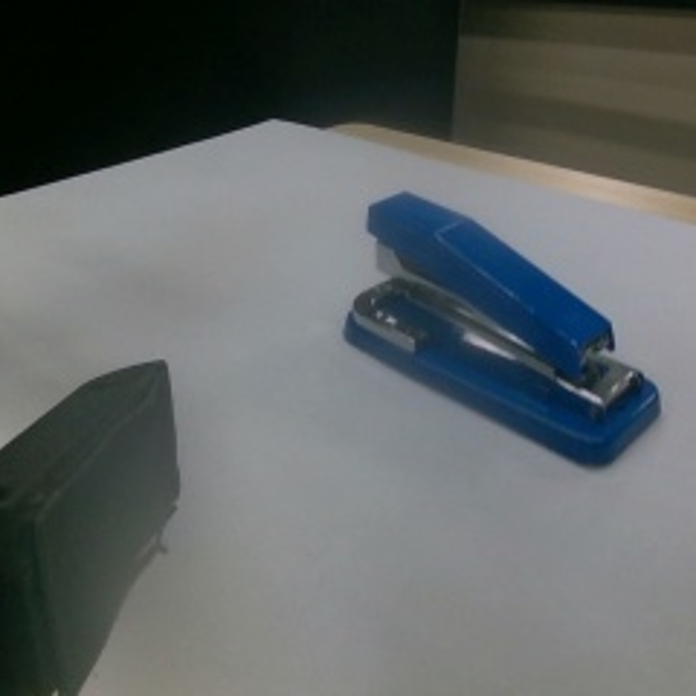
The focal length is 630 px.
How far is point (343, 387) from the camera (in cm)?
25.7
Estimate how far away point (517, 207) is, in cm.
40.9
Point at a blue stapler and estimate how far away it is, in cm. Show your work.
Position in the image: (471, 323)
Endpoints: (377, 265), (656, 408)
Apparent size = sqrt((656 - 377)^2 + (408 - 265)^2) = 314 px
Actual size ≈ 12.9 cm
Distance = focal length * actual size / apparent size = 630 * 12.9 / 314 = 25.9 cm
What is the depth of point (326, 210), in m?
0.417
